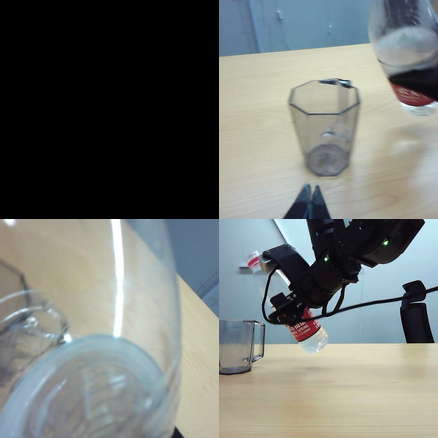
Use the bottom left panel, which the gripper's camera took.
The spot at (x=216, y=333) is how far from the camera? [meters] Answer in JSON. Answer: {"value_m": 0.436}
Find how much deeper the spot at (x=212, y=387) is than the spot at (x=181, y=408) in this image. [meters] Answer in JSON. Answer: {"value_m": 0.054}
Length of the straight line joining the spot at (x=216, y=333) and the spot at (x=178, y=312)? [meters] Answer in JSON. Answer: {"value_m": 0.103}
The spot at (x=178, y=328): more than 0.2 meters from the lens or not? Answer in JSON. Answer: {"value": true}
